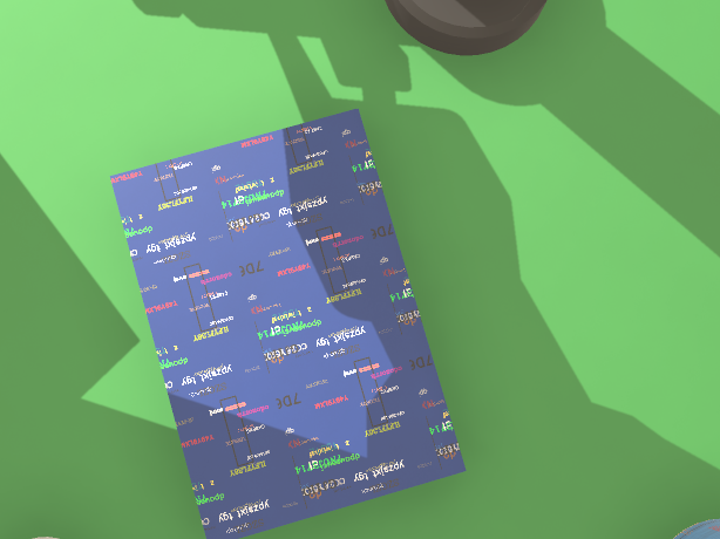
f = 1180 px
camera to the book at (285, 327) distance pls approx. 552 millimetres
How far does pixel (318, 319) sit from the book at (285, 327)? approx. 16 millimetres
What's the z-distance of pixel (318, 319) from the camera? approx. 553 millimetres
